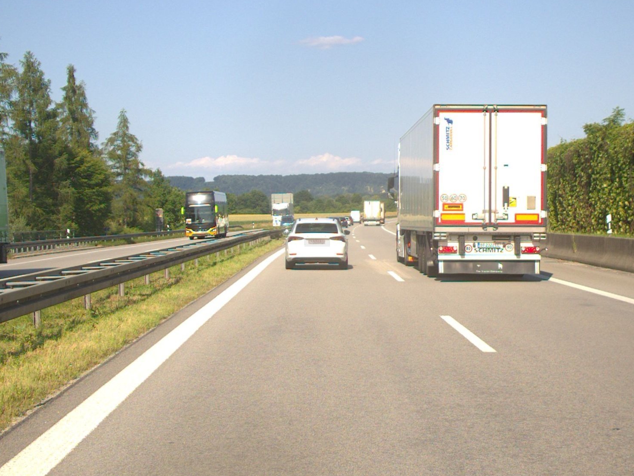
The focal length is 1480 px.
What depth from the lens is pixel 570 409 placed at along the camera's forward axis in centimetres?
1158

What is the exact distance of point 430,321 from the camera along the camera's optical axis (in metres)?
20.9

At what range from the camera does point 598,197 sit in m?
55.4

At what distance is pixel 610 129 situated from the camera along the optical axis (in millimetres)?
52626

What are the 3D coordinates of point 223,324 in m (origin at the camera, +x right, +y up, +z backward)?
(-1.27, -1.17, -20.10)

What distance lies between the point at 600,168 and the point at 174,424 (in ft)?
153

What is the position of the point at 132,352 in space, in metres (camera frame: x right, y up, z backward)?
(-2.02, -1.25, -16.25)

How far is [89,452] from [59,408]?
2.14 metres

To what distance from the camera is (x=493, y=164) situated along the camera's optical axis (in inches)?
1287

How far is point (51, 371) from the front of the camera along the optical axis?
13.4 meters

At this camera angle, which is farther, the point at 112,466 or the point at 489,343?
the point at 489,343

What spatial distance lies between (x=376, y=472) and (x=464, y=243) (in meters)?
24.3

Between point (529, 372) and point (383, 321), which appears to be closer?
point (529, 372)

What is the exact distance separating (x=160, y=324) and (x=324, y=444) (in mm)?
10268

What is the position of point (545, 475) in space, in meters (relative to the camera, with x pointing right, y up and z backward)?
(1.35, -1.39, -8.68)

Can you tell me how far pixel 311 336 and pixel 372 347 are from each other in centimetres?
160

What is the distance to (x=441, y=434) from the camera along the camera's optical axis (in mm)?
10275

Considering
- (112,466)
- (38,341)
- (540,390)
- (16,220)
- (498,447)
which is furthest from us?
(16,220)

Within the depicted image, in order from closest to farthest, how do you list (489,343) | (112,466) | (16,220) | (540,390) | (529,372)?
(112,466), (540,390), (529,372), (489,343), (16,220)

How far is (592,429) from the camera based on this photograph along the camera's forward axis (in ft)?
34.6

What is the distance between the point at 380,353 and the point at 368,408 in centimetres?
483

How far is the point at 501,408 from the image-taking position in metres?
11.6

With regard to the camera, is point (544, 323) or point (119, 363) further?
point (544, 323)
